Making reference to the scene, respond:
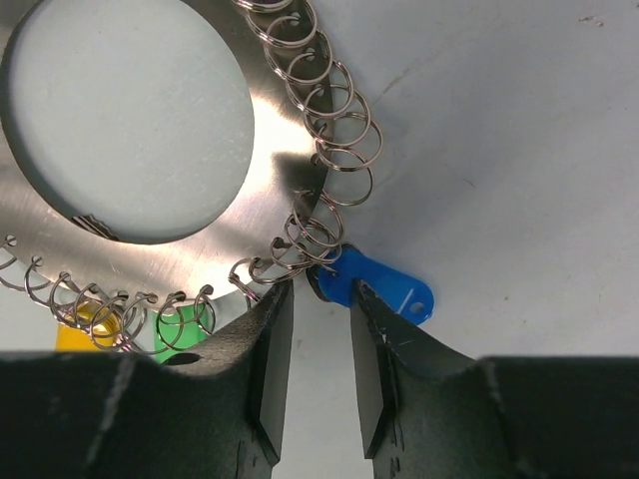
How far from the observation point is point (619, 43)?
0.130m

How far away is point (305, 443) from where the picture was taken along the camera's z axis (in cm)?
19.0

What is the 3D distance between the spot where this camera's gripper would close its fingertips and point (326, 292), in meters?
0.004

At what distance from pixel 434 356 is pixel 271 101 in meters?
0.101

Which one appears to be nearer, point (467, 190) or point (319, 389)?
point (467, 190)

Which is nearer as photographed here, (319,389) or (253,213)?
(253,213)

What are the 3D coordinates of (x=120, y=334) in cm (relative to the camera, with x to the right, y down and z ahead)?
(-8.7, 4.0, 16.6)

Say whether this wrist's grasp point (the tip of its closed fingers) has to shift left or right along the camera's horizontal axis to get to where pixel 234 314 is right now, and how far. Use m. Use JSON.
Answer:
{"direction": "left", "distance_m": 0.037}

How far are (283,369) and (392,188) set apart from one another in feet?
0.251

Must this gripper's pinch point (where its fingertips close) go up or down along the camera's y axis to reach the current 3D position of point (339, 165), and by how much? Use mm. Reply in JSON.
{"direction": "up", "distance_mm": 45}

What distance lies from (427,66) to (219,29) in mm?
71

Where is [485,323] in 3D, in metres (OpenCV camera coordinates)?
(0.069, 0.035, 0.167)

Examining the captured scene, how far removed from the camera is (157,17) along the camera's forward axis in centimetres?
12.7

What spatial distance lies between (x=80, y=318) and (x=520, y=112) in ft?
0.613

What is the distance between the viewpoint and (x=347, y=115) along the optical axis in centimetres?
13.7

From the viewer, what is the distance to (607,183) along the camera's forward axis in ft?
0.478

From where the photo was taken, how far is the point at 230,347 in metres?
0.083

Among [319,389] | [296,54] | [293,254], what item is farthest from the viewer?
[319,389]

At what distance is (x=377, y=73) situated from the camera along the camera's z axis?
13.3 centimetres

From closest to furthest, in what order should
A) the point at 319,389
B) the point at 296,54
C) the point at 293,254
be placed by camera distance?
the point at 296,54 → the point at 293,254 → the point at 319,389

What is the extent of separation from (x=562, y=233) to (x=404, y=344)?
0.106m

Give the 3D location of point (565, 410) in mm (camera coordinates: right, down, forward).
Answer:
(20, 14, 31)

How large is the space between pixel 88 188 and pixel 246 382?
4.71 inches

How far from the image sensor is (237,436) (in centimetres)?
6.2

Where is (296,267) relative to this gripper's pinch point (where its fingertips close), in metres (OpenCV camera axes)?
(-0.010, -0.007, 0.004)

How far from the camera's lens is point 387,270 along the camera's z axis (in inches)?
5.84

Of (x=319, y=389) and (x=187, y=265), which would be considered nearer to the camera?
(x=187, y=265)
